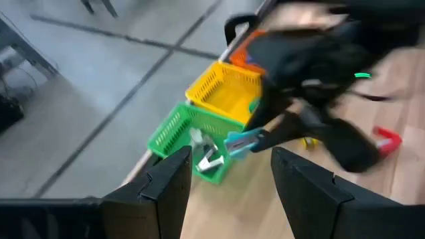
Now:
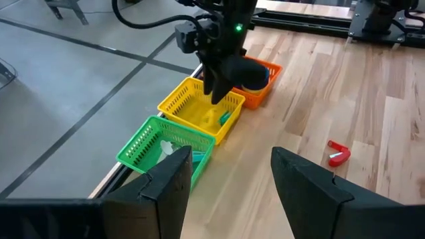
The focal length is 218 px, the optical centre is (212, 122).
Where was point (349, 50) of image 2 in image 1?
hidden
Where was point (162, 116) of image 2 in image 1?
[191, 102]
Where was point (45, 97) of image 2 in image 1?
[82, 88]
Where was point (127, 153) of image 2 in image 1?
[157, 141]
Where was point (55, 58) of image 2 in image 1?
[90, 51]
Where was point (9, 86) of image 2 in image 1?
[53, 80]
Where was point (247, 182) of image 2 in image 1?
hidden
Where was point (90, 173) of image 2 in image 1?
[125, 159]
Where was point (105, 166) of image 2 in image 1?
[138, 152]
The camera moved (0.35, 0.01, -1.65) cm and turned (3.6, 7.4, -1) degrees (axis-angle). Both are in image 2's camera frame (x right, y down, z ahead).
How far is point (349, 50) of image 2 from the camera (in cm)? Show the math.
Match in image 1: hidden, so can't triangulate
Depth by eye: about 58.0 cm
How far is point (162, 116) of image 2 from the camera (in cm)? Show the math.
Match in image 1: (191, 102)
Lens distortion: small
Corrected for the turn = (191, 102) rotated by (-3.6, -7.4, 1) degrees = (162, 115)
Parallax in y = 115 - 116 = -1 px, too small to triangulate
Depth by eye: about 48.8 cm
